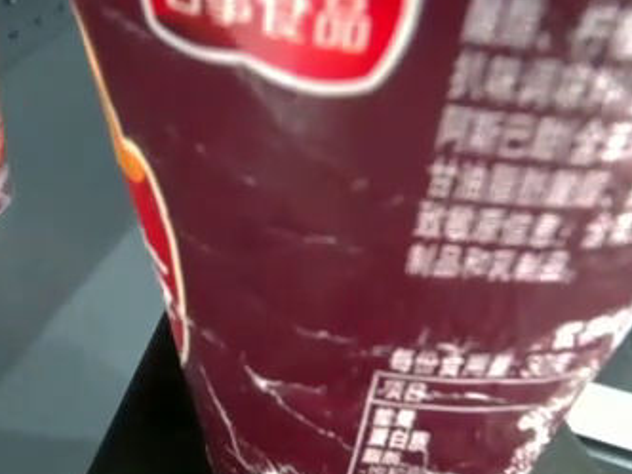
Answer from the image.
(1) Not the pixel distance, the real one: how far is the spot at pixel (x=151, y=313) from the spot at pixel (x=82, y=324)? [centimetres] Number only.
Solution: 3.3
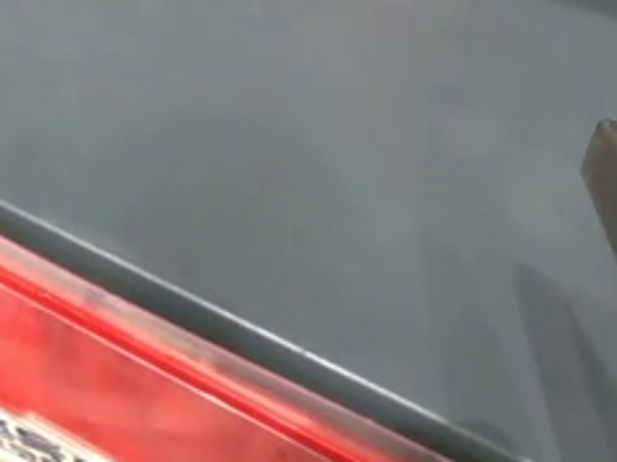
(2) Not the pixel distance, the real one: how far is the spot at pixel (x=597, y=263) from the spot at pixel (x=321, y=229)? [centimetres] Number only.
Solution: 5.8
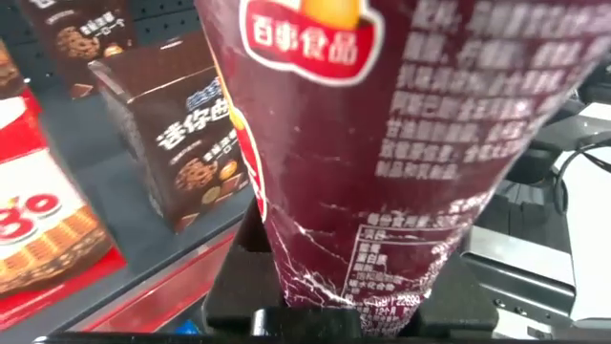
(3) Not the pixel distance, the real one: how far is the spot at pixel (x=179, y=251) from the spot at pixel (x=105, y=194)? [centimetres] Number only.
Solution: 9.2
